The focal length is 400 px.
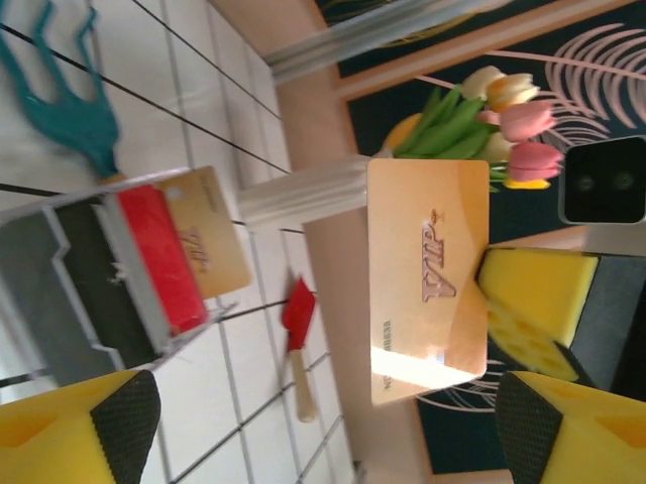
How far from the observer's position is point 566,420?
68 mm

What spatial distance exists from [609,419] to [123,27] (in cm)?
40.6

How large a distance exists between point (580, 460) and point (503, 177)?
0.360m

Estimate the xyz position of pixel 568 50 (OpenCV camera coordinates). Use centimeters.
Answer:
(38.8, -30.3, 61.9)

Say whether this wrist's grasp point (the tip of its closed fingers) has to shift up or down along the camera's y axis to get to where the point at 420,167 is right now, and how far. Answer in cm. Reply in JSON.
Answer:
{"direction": "up", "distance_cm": 6.1}

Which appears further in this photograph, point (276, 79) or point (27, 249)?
point (276, 79)

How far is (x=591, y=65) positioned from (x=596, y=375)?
646 millimetres

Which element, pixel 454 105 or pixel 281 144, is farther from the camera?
pixel 281 144

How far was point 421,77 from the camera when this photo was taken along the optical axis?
2.242 feet

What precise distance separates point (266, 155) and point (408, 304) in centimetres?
48.1

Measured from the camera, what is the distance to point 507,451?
89 millimetres

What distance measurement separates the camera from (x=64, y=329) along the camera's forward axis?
195mm

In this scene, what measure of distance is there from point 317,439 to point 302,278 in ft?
0.702

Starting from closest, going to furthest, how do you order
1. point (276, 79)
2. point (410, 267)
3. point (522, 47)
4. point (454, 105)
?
point (410, 267) < point (454, 105) < point (522, 47) < point (276, 79)

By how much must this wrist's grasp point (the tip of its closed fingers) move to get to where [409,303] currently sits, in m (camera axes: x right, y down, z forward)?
(0.030, -0.013, 0.048)

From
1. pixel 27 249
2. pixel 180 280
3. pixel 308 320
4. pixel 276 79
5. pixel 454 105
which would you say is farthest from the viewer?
pixel 276 79

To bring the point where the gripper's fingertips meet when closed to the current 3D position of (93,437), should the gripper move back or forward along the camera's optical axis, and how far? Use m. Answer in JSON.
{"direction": "back", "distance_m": 0.024}

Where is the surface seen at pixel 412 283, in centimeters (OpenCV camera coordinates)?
(3.2, 1.4, 14.1)

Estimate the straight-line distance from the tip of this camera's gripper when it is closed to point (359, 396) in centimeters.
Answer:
63.7

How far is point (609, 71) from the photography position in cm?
60.2

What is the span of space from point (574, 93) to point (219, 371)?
2.135 feet

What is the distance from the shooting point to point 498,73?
39.5 centimetres

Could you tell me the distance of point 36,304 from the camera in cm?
19.4

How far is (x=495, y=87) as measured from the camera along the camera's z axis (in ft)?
1.256

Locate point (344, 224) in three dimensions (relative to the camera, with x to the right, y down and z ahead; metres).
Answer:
(0.041, -0.035, 0.699)

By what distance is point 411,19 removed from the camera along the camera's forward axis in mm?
670

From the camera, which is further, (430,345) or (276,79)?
(276,79)
